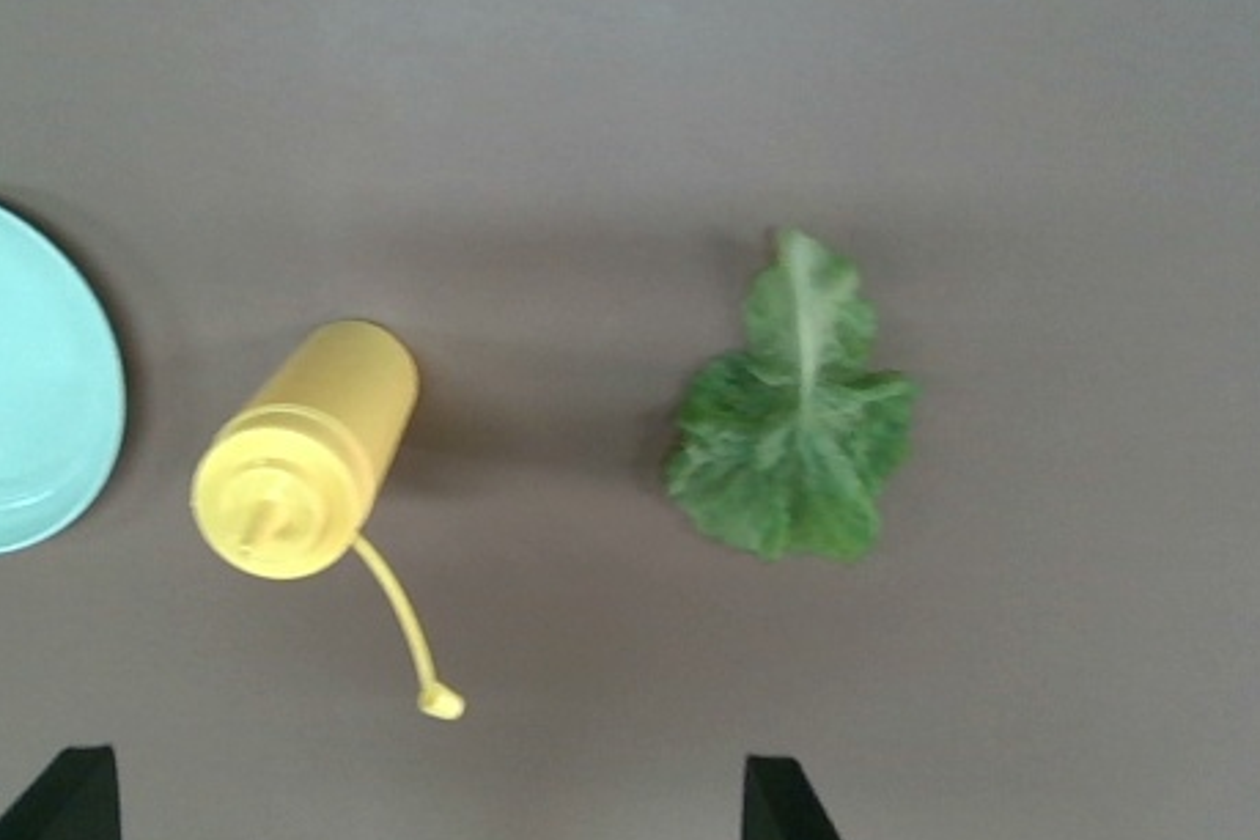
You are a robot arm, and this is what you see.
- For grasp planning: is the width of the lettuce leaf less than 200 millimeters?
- yes
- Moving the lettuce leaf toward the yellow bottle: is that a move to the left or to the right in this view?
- left
